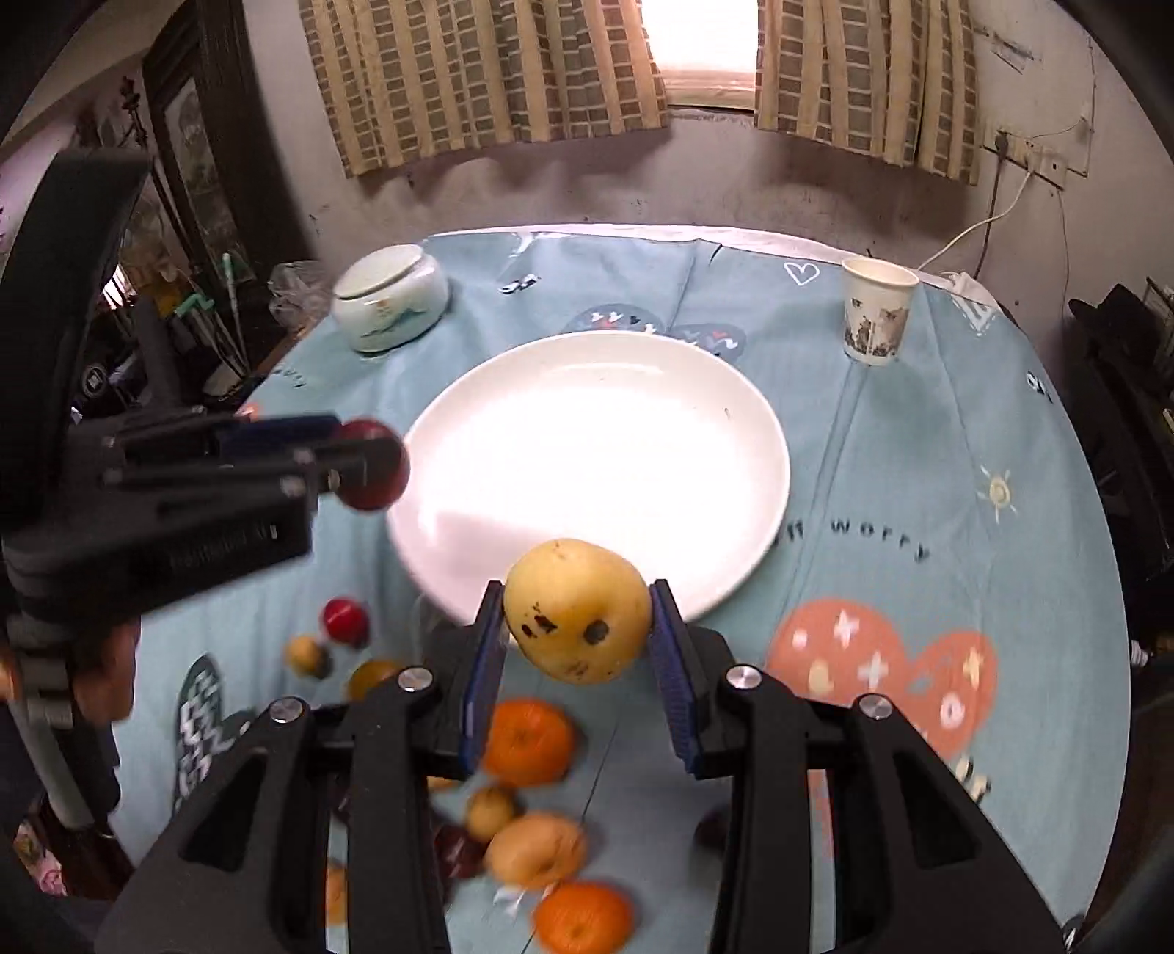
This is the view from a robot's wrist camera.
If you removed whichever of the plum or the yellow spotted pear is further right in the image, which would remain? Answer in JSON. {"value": "the plum"}
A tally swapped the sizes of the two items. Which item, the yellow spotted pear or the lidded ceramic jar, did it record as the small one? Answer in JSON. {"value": "the lidded ceramic jar"}
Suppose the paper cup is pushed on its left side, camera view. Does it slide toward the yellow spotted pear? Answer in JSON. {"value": "no"}
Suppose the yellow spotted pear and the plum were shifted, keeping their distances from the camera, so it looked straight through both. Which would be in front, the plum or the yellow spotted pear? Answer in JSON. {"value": "the yellow spotted pear"}
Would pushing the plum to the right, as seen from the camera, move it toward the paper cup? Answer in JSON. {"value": "yes"}
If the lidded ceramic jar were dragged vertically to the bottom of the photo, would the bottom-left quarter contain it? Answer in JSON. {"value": "yes"}
